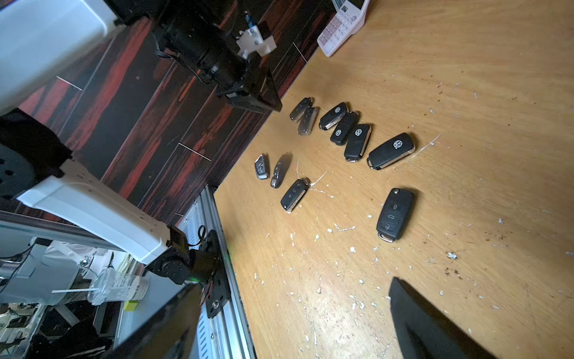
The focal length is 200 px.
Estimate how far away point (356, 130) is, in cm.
36.5
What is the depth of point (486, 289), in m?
0.197
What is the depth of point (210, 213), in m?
0.623
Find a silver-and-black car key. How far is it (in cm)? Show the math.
Location: (357, 141)
Opposite edges: (350, 161), (363, 123)
Apparent size = √((363 − 350)² + (161 − 123)²) = 40 px
Physical size ≈ 6.9 cm
Depth = focal length × physical size / apparent size = 200 × 6.9 / 40 = 34.5 cm
